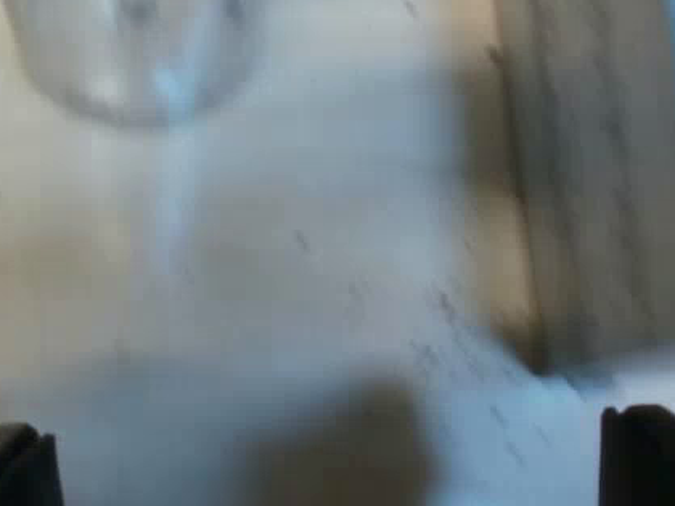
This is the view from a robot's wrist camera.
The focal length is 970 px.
- In terms of distance from the camera, does point (x=23, y=436) exceed the pale wooden strip located at (x=603, y=121)? Answer yes or no.
- No
- please estimate depth for point (x=510, y=100)
Roughly is fine. Write numbers in words.
- Eighteen centimetres
- Could you tell me how far apart point (x=243, y=39) and the pale wooden strip located at (x=603, y=121) really are? Roughly is fine. Write numbers in words.
- Six centimetres
- I want to know how far point (x=555, y=16) is from the camera. Roughly is fine. Write numbers in words.
- Seventeen centimetres
- Point (x=53, y=309) to point (x=227, y=225), how far? Roughly is fine. Write numbers in words.
- Three centimetres
- How far does the camera sit from point (x=243, y=39)? Roughly is fine. Write numbers in words.
- Seventeen centimetres
